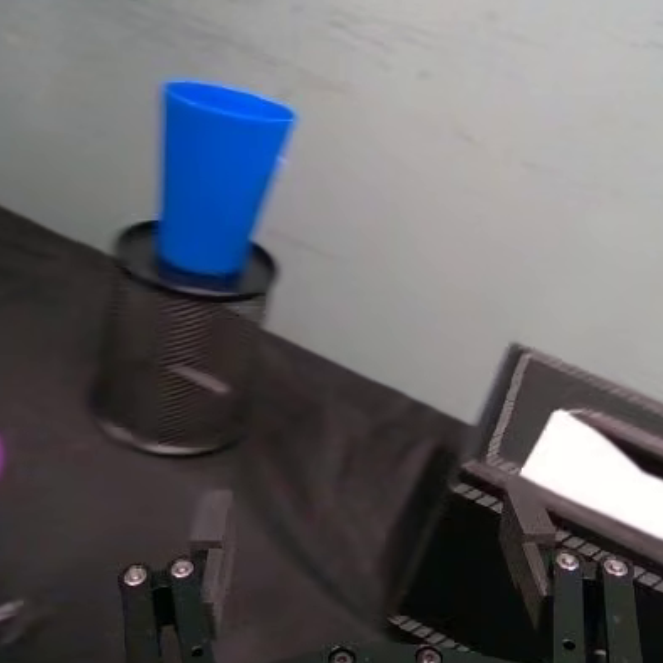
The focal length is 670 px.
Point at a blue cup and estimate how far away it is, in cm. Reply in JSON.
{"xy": [216, 180], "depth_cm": 29.8}
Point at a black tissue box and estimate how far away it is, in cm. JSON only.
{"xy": [657, 564], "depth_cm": 21.9}
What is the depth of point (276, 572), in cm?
29.1
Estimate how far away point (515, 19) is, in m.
0.634
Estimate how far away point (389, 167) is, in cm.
72.6
